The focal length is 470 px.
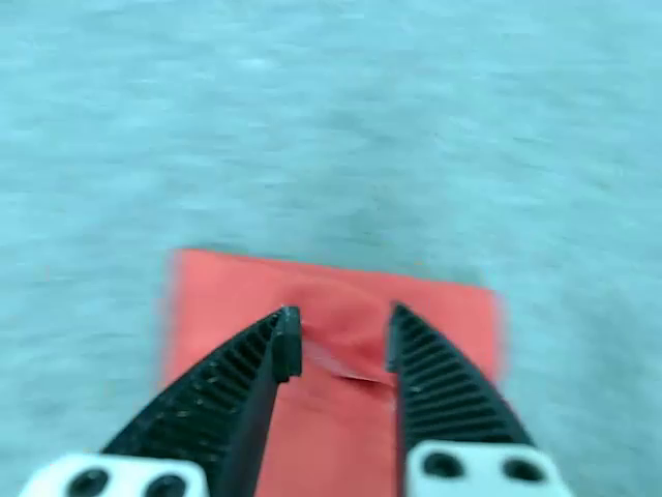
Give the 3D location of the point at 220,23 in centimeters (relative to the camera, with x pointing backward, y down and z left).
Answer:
(-27.9, -13.0, 5.8)

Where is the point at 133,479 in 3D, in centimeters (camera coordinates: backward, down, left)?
(-7.0, 3.5, 2.8)

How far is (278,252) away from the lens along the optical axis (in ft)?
0.84

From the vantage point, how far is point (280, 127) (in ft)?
0.90

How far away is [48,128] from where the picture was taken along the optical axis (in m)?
0.24

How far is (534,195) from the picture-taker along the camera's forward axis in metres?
0.30

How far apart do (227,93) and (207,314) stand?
0.13 m

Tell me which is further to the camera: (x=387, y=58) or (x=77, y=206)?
(x=387, y=58)

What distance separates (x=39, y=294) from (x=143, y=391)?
6.7 cm

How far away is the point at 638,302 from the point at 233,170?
10.48 inches

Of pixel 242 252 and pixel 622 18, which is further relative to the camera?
pixel 622 18

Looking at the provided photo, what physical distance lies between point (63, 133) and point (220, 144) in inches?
3.13

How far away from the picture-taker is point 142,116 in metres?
0.26

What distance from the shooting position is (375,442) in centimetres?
24.2

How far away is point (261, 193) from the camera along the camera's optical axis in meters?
0.26

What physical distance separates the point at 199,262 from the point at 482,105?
0.686 ft

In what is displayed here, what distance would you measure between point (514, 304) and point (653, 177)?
151 mm

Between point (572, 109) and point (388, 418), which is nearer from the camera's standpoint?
point (388, 418)

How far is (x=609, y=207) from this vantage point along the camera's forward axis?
0.32m

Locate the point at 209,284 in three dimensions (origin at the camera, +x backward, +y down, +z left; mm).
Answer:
(-242, 21, 56)

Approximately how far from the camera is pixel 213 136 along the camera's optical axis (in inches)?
10.32
